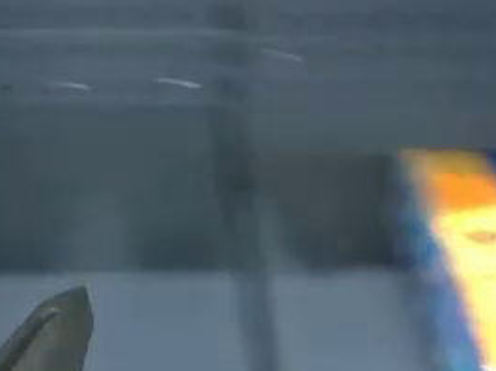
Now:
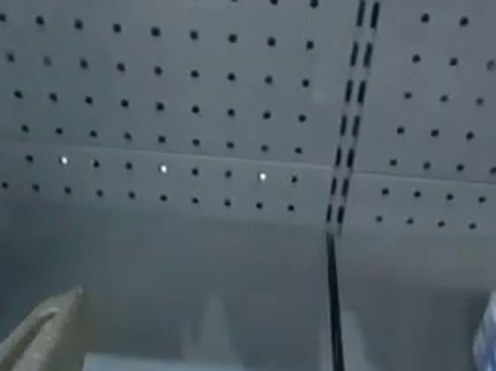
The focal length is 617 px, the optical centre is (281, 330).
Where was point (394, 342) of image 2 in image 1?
[307, 220]
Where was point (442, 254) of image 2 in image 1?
[353, 119]
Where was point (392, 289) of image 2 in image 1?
[301, 164]
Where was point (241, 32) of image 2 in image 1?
out of view
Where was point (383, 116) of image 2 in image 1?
out of view
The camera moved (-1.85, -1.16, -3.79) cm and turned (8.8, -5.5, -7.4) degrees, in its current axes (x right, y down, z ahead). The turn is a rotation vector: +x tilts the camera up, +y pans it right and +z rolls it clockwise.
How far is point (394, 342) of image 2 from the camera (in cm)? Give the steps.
In image 1: (307, 220)
Lens distortion: small
Corrected for the turn = (307, 220) rotated by (-8.8, 5.5, 7.4) degrees = (374, 323)
Shift in x = 374 − 394 = -20 px
Pixels from centre = 374 − 281 = 93 px
Depth = (focal length × move right − pixels from centre × move ahead) / shift = (617 × (-1.85) − 93 × (-3.79)) / (-20) = (-1141.45 − (-352.47)) / (-20) = -788.98 / (-20) = 39.4 cm
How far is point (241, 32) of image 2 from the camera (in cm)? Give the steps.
In image 1: out of view, so can't triangulate
Depth ≈ 39.7 cm
